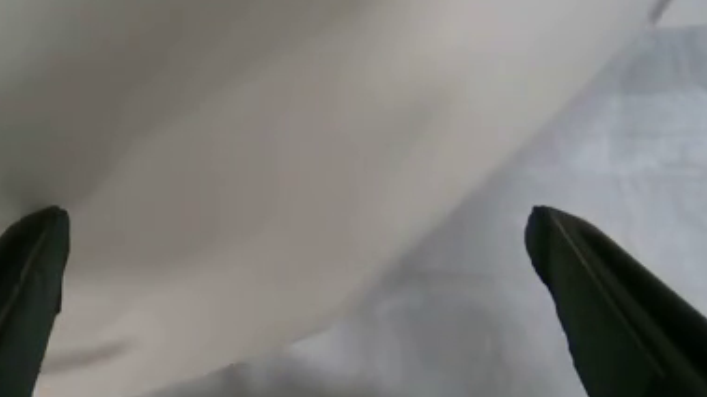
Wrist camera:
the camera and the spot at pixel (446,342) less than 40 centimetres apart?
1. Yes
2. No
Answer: 2.
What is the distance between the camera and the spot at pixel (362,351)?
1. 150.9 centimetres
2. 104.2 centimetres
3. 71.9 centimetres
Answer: 3.
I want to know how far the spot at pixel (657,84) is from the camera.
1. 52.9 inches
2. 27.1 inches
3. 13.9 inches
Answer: 2.
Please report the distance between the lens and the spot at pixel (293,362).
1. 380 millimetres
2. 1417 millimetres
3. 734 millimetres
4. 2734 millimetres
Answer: 3.
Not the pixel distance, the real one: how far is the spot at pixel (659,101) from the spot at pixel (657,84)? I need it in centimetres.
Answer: 1.8 centimetres
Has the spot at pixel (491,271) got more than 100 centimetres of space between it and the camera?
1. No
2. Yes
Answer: 1.
